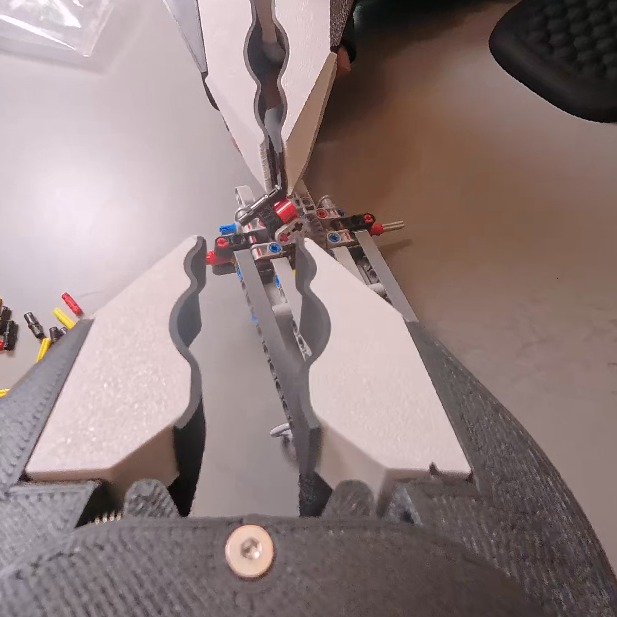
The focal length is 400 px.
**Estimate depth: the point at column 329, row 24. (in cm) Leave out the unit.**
17

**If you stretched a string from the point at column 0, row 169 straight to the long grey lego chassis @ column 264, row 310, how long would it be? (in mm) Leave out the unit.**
226

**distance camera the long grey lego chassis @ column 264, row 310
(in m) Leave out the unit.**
0.17

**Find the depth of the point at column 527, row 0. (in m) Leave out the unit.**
0.32

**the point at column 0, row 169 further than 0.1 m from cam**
Yep

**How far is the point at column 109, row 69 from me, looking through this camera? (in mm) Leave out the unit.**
281

